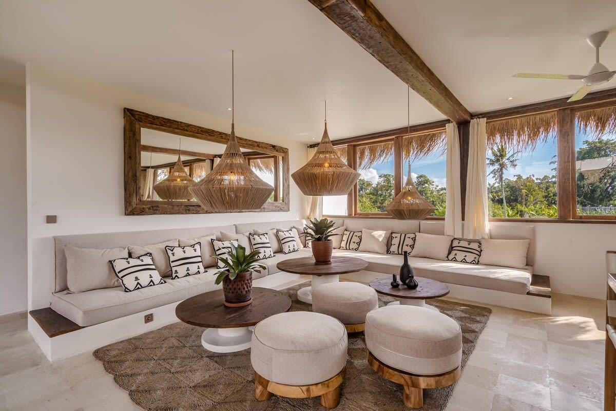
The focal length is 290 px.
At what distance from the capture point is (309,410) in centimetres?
179

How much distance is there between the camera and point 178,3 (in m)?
2.00

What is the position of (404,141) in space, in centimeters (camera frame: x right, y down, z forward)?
(185, -122, 545)

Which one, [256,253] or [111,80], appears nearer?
[256,253]

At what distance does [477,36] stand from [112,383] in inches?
157

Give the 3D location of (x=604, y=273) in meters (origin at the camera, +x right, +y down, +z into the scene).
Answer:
(3.83, 0.88, 3.68)

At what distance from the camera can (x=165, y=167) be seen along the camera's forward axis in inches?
156

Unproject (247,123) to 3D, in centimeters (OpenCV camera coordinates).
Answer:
(-106, -145, 501)

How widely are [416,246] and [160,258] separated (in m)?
3.82

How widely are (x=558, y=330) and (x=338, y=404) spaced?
2.55 metres

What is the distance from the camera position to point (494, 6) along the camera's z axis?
6.78 feet

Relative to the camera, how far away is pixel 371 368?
6.82ft

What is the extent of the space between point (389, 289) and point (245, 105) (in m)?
3.09

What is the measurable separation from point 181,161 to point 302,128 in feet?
7.16

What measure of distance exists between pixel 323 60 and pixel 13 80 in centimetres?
348

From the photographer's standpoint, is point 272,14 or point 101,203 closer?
point 272,14

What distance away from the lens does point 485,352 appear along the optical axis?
2482 millimetres

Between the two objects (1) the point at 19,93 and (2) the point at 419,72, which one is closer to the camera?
(2) the point at 419,72

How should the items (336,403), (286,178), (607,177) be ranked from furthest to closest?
(286,178) → (607,177) → (336,403)

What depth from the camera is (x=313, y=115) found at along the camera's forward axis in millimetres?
4516

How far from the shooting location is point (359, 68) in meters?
2.95

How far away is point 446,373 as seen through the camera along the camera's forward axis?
71.6 inches

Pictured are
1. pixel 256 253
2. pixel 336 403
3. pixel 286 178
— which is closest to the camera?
pixel 336 403
